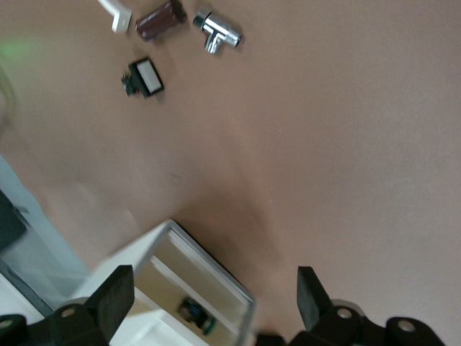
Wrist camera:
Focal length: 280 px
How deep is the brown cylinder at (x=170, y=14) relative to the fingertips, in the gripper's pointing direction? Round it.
Ignoring sideways offset, the brown cylinder at (x=170, y=14) is ahead of the fingertips along the approach axis by 19cm.
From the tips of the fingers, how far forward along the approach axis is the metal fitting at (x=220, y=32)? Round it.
Only counting the approach direction, the metal fitting at (x=220, y=32) is forward of the fingertip plane by 18cm.
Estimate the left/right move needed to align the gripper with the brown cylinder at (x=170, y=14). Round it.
Measured left/right from the fingertips, the brown cylinder at (x=170, y=14) sits 6cm left.
